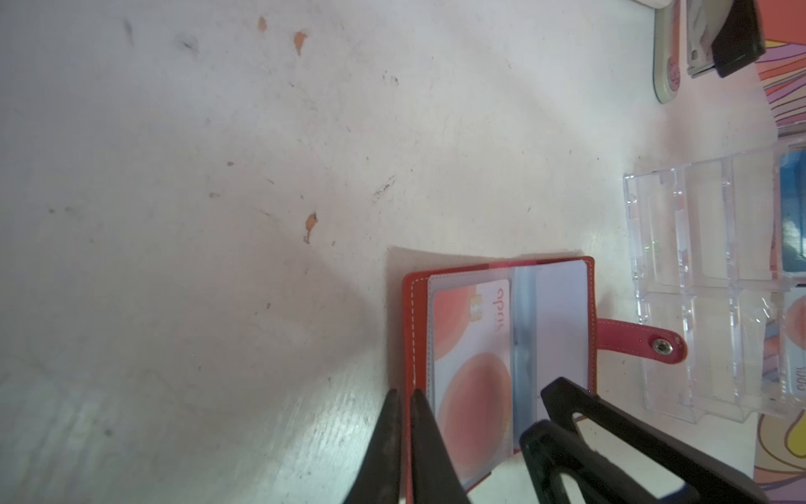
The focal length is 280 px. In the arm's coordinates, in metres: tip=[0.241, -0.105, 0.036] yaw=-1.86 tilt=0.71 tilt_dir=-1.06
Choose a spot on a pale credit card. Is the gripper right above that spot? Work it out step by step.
Pale credit card: pixel (471, 349)
Where the gripper would land: (368, 379)
Gap right in the image ≈ 0.047 m
Gap up in the image ≈ 0.008 m
Image right, in the arm's axes = (cos(yaw), sin(yaw)) = (cos(-1.86), sin(-1.86)) = (-0.285, -0.958)
Image up, in the arm's axes = (-sin(yaw), cos(yaw)) = (0.958, -0.285)
Move = gap right × image right + gap up × image up = 0.047 × (-0.285, -0.958) + 0.008 × (0.958, -0.285) = (-0.006, -0.047) m
Goal = tip + move = (0.241, -0.105) + (-0.006, -0.047) = (0.235, -0.152) m
Length of the move = √((-0.006)² + (-0.047)²) = 0.047 m
Lined up (within 0.02 m)? 0.047 ≥ 0.02, so no
